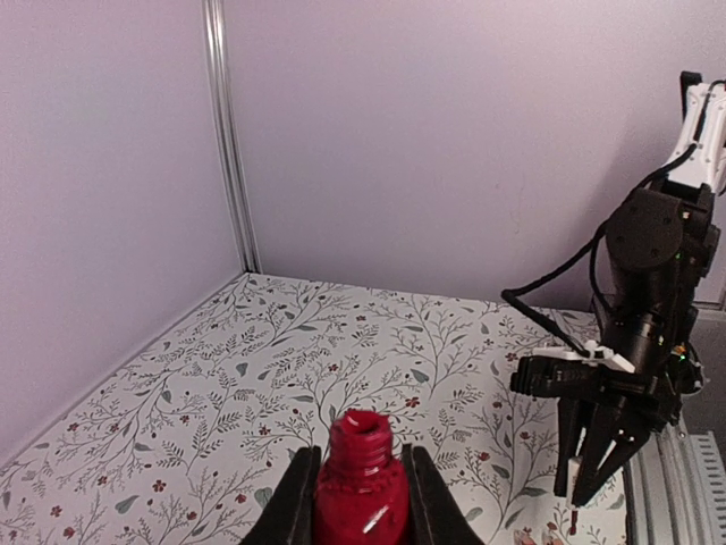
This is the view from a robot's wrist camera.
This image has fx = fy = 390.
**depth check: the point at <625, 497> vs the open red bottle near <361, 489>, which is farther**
point at <625, 497>

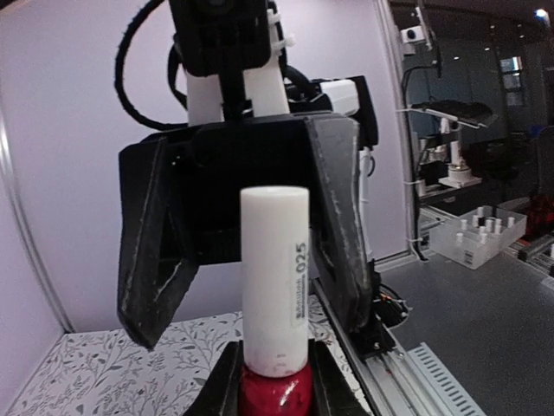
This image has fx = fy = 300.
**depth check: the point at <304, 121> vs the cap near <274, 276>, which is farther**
point at <304, 121>

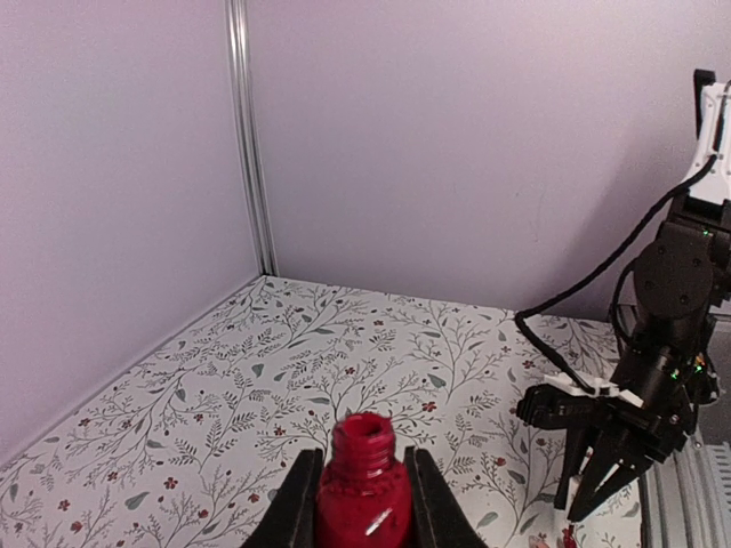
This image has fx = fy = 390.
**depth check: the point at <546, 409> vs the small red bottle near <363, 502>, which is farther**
point at <546, 409>

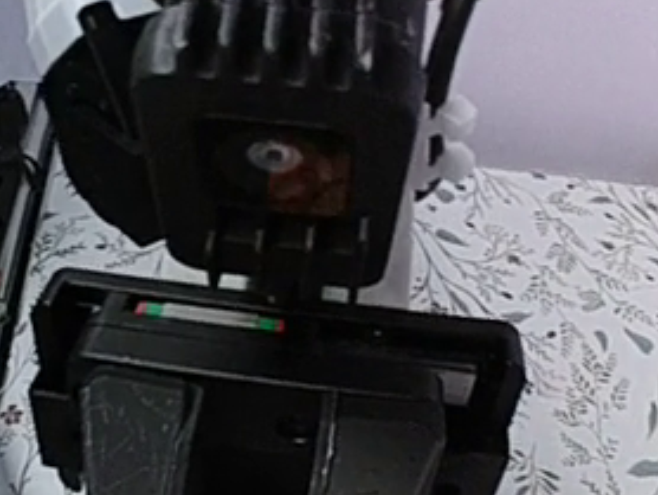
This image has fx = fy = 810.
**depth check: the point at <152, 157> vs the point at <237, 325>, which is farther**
point at <237, 325>

